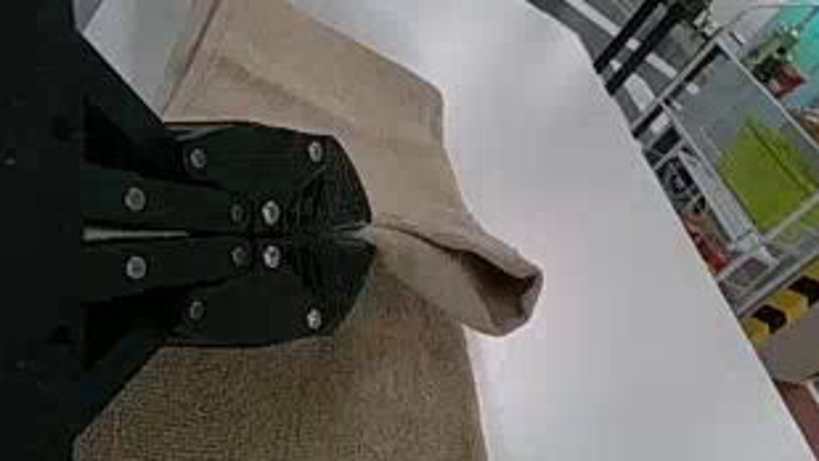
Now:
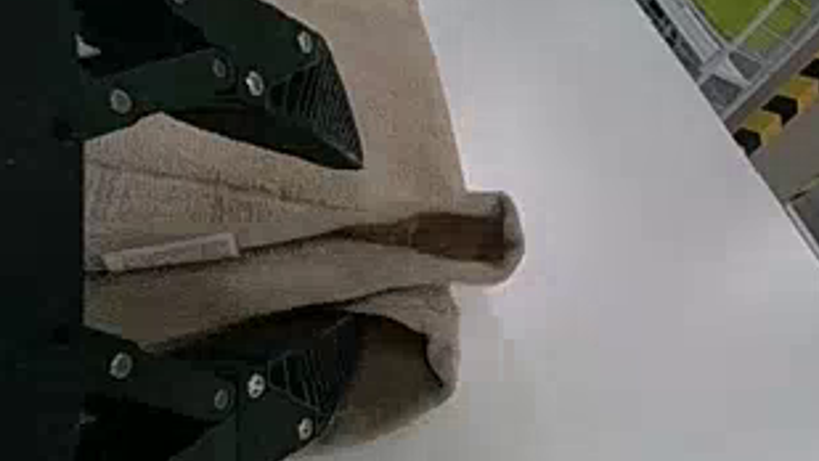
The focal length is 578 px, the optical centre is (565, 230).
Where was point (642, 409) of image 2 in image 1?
out of view
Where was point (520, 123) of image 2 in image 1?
out of view
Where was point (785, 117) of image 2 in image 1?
[812, 299]
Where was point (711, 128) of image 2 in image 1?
[776, 420]
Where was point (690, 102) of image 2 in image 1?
[752, 384]
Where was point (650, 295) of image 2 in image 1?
out of view
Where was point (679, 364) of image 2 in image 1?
out of view
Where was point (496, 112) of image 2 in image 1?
out of view
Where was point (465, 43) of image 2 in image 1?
[534, 378]
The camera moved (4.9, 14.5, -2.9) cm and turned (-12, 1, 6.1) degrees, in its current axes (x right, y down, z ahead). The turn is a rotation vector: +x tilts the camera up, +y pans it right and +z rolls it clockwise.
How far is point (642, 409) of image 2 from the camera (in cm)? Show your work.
In image 1: out of view, so can't triangulate
Depth ~ 27.1 cm
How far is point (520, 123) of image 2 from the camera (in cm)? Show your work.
In image 1: out of view, so can't triangulate
Depth ~ 37.1 cm
